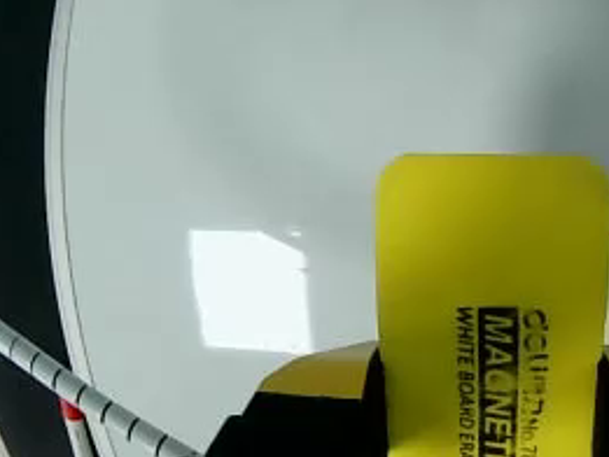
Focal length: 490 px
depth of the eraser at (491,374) 0.092 m
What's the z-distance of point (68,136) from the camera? 0.283 m
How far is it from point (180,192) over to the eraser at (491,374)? 0.208 m
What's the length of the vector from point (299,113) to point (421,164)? 0.156 m
